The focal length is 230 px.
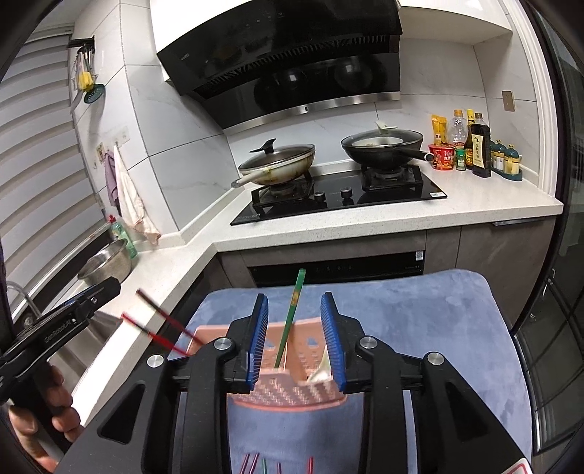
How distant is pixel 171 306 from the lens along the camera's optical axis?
0.52 m

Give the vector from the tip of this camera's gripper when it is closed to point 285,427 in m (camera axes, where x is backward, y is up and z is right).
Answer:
(-0.124, -0.232, -0.013)

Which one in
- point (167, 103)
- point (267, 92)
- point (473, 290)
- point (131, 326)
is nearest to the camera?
point (473, 290)

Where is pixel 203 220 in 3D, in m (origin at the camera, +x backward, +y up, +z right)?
(-0.880, 0.104, -0.371)

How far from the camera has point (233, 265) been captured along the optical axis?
2.578ft

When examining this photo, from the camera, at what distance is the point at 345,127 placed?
3.168 feet

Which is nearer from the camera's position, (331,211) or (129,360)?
(129,360)

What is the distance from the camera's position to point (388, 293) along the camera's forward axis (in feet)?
1.39

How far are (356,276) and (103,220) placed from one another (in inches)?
45.75

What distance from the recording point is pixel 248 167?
32.01 inches

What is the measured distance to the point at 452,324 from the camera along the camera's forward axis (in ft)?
1.02

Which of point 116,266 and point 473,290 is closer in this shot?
point 473,290

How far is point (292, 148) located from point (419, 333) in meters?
0.76

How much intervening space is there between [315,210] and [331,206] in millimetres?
55

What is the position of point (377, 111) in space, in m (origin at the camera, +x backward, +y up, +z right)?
(-0.885, 0.633, 0.397)

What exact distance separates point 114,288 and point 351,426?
0.33m

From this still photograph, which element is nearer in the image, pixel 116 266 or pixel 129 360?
pixel 129 360

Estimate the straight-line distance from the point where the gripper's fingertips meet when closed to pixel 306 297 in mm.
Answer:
361

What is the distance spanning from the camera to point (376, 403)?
4.9 cm

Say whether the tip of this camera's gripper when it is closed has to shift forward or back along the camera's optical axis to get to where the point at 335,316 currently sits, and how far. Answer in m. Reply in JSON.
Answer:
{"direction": "back", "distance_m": 0.031}

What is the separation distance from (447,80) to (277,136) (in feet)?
3.12

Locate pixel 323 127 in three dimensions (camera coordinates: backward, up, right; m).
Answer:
(-0.990, 0.571, 0.148)

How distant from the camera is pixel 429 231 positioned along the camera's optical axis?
22.26 inches

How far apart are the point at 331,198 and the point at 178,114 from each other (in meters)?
0.73

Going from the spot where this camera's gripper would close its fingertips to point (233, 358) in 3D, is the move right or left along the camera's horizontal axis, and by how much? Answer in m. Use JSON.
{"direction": "left", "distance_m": 0.023}

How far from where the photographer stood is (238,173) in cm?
121.3

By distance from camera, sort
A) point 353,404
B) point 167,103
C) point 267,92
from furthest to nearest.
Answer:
1. point 267,92
2. point 167,103
3. point 353,404
